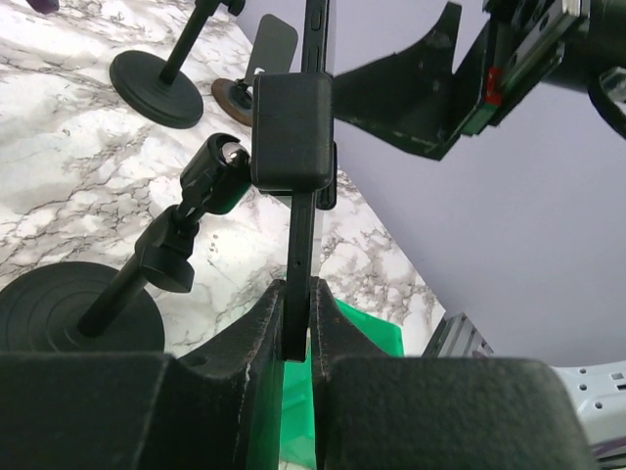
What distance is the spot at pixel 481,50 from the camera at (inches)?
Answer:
7.2 inches.
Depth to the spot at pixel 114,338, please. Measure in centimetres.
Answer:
26.7 centimetres.
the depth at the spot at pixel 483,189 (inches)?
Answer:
25.0 inches.
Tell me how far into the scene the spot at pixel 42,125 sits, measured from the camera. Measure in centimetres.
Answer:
33.8 centimetres.
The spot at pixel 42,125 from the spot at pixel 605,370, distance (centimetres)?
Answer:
56.2 centimetres.
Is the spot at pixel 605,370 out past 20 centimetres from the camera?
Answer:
Yes.
